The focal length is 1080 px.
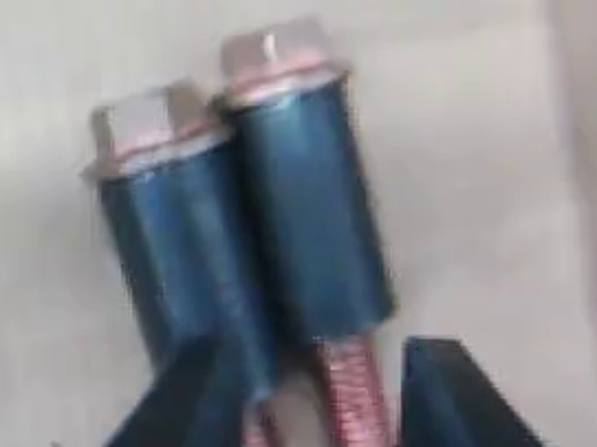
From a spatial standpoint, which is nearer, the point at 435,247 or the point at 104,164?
the point at 104,164

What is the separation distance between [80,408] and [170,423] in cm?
6.7

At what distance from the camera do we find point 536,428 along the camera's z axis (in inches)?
7.23

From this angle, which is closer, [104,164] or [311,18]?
[104,164]

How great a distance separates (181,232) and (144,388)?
1.43 inches

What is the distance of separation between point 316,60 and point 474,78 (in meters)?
0.04

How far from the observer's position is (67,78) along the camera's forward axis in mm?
158

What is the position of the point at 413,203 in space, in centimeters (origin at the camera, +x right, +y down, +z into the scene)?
(1.9, -0.3, 17.6)

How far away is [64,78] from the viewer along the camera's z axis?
158 mm

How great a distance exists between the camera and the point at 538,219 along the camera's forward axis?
0.18 meters

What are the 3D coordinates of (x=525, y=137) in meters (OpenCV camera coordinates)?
(0.038, -0.014, 0.182)

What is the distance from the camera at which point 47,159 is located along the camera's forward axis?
15.8cm

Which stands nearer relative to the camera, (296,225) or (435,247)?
(296,225)

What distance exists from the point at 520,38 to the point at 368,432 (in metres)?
0.07

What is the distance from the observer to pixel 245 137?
0.14 m

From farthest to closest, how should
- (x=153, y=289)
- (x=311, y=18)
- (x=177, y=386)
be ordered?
1. (x=311, y=18)
2. (x=153, y=289)
3. (x=177, y=386)

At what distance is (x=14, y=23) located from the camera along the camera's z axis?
0.15m

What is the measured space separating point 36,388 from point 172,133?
4.4 centimetres

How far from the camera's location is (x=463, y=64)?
178mm

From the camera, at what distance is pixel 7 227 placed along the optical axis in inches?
6.10

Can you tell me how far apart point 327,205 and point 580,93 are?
0.06 meters

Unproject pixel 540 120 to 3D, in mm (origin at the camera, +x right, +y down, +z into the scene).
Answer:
(41, -18, 183)

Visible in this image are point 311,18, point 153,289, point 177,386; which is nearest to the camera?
point 177,386
